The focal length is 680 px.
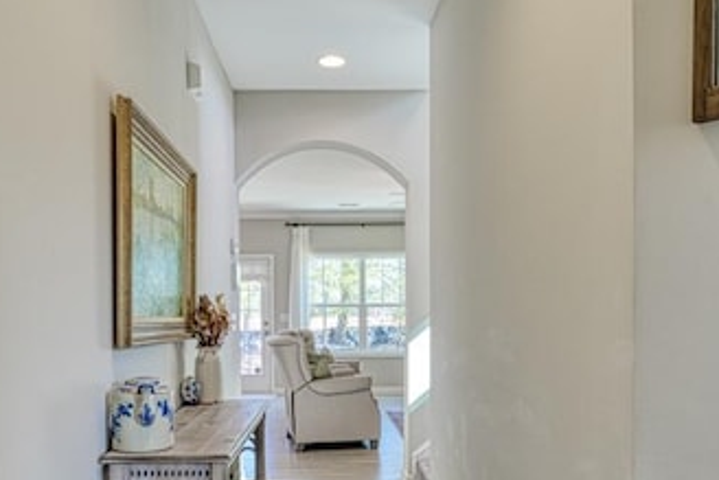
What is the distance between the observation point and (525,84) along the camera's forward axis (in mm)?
2089

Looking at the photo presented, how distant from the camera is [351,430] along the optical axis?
6.09m

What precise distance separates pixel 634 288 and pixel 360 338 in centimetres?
938

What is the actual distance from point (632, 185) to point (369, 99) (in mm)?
3746

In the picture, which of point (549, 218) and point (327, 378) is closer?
point (549, 218)

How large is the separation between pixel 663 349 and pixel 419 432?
151 inches

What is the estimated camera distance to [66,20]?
1.69 meters

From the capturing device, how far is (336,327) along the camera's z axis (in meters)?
10.5

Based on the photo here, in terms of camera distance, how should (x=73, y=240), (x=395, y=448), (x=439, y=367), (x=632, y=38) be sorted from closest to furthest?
1. (x=632, y=38)
2. (x=73, y=240)
3. (x=439, y=367)
4. (x=395, y=448)

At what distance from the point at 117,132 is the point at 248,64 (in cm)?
245

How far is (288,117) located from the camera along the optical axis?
16.0 ft

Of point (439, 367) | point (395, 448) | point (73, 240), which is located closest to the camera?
point (73, 240)

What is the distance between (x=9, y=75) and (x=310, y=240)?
9.08 meters

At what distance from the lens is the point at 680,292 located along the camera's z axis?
45.5 inches

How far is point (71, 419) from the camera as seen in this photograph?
1620 mm

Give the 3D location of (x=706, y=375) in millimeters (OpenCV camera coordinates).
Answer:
(557, 222, 1097)

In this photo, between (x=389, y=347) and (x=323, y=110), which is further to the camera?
(x=389, y=347)

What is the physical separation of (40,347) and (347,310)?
909 cm

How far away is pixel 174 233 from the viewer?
2.67m

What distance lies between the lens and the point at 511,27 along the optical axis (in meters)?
2.26

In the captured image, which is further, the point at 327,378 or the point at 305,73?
the point at 327,378

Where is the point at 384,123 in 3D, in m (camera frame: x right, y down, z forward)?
(0.17, -0.79, 4.91)

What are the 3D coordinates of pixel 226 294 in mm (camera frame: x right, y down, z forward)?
(-849, 360, 4296)
